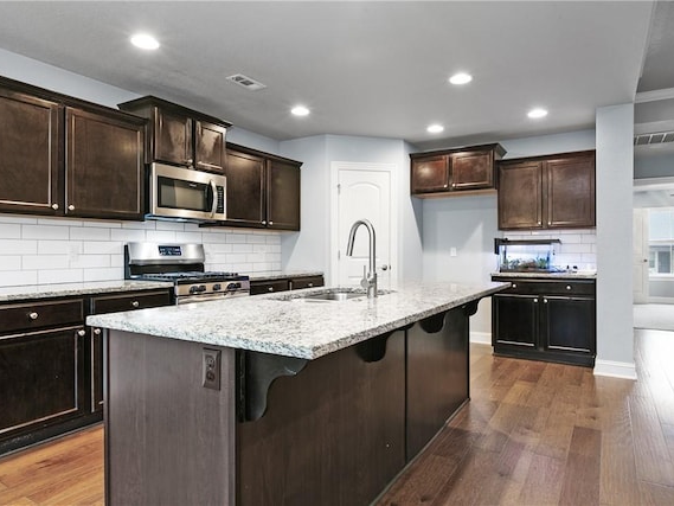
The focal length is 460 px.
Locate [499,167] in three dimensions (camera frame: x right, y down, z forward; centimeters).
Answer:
(179, -94, 509)

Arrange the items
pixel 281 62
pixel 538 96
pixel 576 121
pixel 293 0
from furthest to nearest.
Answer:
pixel 576 121 → pixel 538 96 → pixel 281 62 → pixel 293 0

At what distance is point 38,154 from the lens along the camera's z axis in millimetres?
2919

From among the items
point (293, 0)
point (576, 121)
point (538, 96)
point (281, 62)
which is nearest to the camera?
point (293, 0)

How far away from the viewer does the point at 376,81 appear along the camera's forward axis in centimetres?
355

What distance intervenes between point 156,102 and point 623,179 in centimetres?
396

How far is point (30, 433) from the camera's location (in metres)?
2.66

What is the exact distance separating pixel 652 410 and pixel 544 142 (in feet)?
9.95

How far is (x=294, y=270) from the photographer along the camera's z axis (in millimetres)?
5361

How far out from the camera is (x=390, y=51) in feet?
9.89

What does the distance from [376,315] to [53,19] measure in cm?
250

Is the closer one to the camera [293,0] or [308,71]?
[293,0]

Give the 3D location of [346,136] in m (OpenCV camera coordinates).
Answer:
(0.11, -1.30, 5.21)

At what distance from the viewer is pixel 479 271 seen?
5576 mm

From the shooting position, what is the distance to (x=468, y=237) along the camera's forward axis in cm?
564

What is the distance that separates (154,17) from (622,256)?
4066 millimetres

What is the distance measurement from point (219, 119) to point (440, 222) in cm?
290

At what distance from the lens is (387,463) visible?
7.23 ft

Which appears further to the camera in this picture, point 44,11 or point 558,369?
point 558,369

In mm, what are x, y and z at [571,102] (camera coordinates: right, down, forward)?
(2051, -1315, 4013)

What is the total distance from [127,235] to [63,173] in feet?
2.76

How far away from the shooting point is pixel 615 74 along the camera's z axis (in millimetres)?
3353
